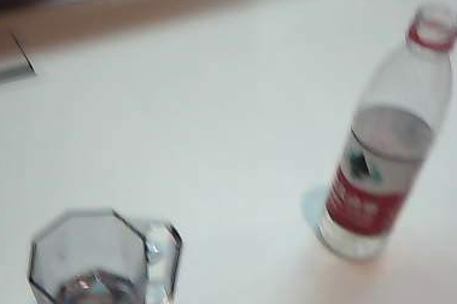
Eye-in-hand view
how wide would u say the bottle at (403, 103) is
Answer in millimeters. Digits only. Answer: 60
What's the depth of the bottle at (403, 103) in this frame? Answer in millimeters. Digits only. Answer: 395
